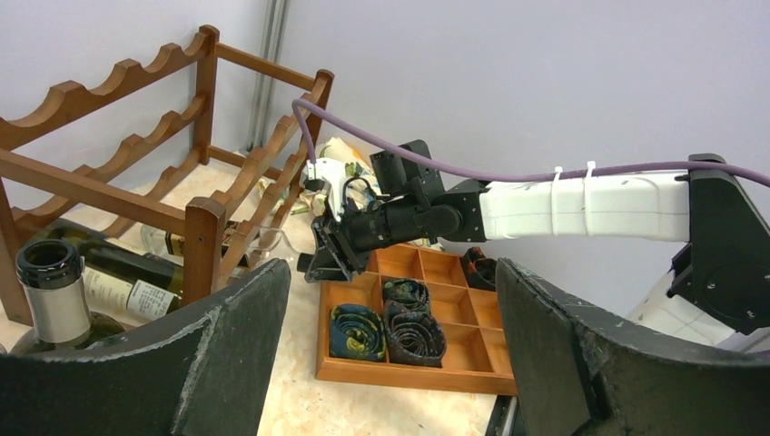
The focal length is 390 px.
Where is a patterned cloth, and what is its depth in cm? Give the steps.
Pixel: (357, 341)
Endpoints: (330, 333), (384, 333)
Span in the image = 384 − 330 = 54 px
Actual span ≈ 7.8 cm
Depth = focal length × actual span / span in the image = 390 × 7.8 / 54 = 56.3 cm
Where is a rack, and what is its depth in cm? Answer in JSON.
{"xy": [78, 186], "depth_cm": 33.3}
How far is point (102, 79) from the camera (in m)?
0.53
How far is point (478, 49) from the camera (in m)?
0.66
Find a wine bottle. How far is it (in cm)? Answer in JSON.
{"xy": [71, 327], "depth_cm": 25.4}
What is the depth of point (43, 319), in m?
0.24
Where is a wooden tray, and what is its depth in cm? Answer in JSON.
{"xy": [477, 372], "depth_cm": 56.6}
